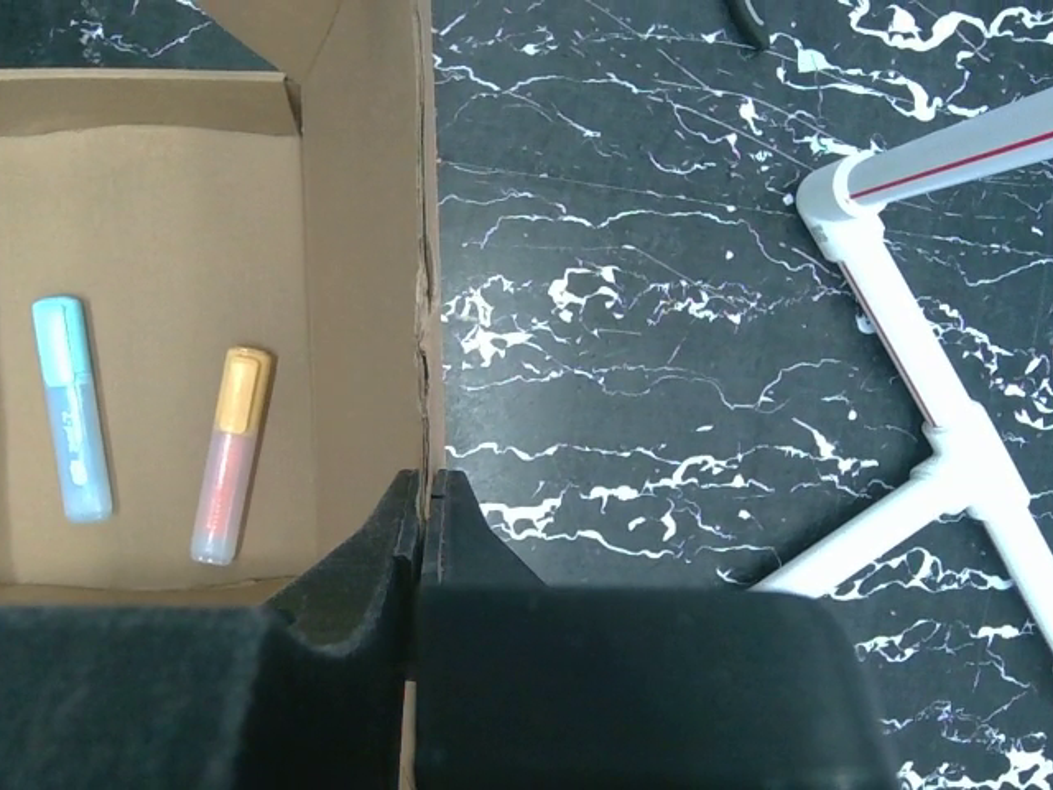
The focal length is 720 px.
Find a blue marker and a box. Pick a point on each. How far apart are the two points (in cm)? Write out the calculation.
Blue marker: pixel (61, 328), depth ≈ 36.3 cm
Box: pixel (206, 198), depth ≈ 38.0 cm
Offset in the image plane ≈ 9.9 cm
Depth offset = 38.0 - 36.3 = 1.7 cm
Distance = sqrt(offset in the image plane^2 + depth offset^2) = sqrt(9.9^2 + 1.7^2) = 10.0 cm
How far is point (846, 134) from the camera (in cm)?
41.9
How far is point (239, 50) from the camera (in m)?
0.376
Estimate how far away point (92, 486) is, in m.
0.373
